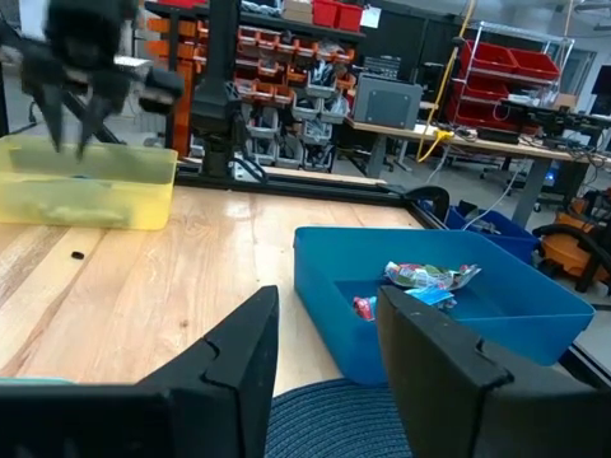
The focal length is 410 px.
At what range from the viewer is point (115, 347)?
33.7 cm

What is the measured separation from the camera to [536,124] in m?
3.118

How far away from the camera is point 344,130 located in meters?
2.527

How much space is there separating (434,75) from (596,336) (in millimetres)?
2297

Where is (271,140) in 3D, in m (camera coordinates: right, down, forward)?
(-0.198, -0.515, 2.397)

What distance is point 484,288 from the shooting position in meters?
0.521

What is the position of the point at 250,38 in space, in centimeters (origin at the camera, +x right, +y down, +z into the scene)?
(-29.9, -102.1, 219.5)

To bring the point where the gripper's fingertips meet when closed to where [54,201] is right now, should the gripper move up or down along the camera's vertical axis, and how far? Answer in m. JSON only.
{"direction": "up", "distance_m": 0.053}

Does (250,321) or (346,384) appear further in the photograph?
(346,384)

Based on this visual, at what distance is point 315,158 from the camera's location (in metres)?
2.439

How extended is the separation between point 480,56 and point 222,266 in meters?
3.574

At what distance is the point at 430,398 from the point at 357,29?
8.250 feet

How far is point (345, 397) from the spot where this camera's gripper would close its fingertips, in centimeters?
24.5

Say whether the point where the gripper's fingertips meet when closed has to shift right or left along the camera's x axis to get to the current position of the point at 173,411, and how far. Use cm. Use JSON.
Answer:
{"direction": "left", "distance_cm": 1.8}

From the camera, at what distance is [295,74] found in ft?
7.509

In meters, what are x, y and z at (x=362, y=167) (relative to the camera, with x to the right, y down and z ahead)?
(0.371, -0.407, 2.738)

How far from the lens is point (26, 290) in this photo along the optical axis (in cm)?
38.5

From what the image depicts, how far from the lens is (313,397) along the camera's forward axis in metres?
0.319

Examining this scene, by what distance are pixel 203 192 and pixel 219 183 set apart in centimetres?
4.2

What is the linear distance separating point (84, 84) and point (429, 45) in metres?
3.841

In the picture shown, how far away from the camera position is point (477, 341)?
0.074 meters

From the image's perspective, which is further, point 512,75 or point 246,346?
point 512,75

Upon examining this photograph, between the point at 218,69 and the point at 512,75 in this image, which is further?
the point at 512,75

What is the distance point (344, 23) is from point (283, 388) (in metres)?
2.343

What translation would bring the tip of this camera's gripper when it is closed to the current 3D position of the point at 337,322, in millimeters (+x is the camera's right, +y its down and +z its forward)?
(21, 60, 240)

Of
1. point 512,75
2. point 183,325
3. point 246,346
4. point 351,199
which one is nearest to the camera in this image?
point 246,346

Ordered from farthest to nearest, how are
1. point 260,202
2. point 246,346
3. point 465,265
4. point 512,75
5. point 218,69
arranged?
point 512,75, point 260,202, point 218,69, point 465,265, point 246,346
